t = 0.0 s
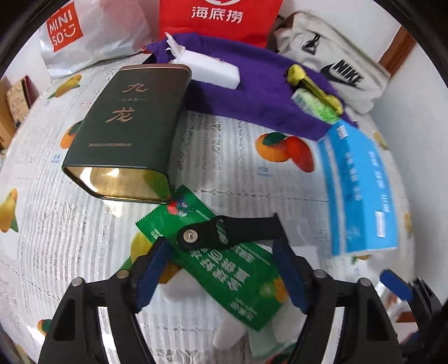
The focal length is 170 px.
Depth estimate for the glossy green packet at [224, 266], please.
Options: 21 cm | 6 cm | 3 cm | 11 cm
11 cm
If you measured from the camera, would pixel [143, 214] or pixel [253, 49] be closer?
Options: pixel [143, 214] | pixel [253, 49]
pixel [143, 214]
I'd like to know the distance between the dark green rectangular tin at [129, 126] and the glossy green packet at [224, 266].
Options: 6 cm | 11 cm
11 cm
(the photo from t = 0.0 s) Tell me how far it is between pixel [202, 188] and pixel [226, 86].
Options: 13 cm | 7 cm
13 cm
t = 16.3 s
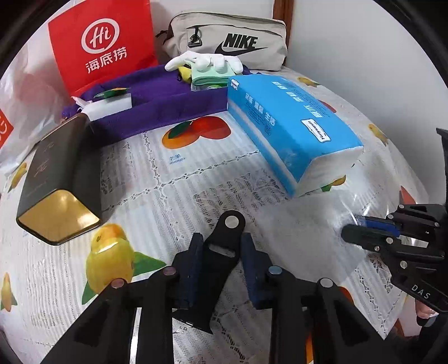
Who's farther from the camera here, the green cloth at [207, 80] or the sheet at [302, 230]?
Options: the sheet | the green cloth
the green cloth
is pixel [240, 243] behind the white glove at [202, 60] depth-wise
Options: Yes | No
No
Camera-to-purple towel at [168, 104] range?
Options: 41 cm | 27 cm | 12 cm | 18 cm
18 cm
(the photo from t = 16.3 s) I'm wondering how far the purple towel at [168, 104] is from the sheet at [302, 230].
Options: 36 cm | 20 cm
20 cm
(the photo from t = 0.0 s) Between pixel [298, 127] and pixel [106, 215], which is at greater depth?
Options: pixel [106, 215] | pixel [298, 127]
pixel [298, 127]
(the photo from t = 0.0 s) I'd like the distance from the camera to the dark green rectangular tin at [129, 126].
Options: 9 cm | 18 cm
9 cm
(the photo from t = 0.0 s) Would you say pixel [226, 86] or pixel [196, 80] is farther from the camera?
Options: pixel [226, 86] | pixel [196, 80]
pixel [226, 86]
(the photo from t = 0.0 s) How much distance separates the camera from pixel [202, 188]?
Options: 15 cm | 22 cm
15 cm
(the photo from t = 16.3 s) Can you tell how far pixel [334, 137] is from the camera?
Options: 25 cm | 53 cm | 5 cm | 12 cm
12 cm
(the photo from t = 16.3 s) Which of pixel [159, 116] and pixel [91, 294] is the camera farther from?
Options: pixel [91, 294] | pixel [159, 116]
pixel [159, 116]
